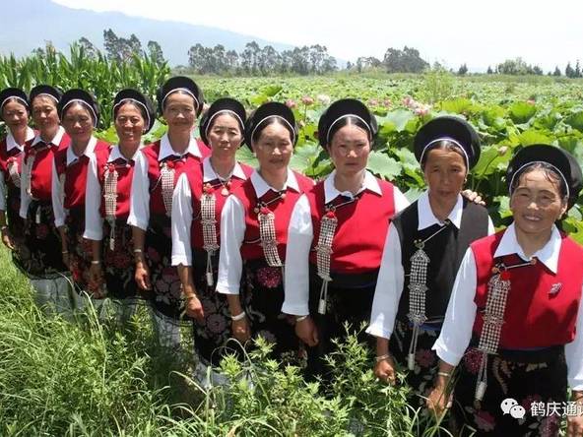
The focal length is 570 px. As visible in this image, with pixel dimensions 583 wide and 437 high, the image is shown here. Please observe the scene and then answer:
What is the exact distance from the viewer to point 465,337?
1.95 metres

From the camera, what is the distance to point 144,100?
312cm

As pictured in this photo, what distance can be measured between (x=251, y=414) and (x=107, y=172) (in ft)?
5.51

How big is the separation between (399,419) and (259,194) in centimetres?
108

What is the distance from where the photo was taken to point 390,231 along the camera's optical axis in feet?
7.03

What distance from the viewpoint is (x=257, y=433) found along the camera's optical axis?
199 cm

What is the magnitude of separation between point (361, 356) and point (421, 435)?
0.52m

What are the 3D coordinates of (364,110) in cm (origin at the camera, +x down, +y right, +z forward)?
(-43, 29, 226)

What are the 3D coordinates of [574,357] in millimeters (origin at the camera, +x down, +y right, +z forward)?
(460, 936, 1872)

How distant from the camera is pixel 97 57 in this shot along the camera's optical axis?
9.27 meters

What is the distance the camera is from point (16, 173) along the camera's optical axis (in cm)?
373

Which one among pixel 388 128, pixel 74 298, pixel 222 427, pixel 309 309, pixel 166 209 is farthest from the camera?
pixel 388 128

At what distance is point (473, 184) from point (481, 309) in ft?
6.91

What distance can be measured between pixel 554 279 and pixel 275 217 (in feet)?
3.75

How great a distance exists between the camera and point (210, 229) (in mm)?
2667

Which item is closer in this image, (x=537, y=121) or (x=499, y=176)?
(x=499, y=176)

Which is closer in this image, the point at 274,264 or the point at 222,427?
the point at 222,427

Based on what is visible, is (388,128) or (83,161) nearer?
(83,161)

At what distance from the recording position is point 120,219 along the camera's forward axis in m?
3.17

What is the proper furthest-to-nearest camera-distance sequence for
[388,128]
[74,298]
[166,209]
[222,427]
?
[388,128] > [74,298] > [166,209] > [222,427]

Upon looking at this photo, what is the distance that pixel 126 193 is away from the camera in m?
3.14

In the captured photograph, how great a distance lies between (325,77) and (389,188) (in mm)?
48147

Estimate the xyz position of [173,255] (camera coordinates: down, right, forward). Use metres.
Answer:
(0.18, -0.56, 2.71)
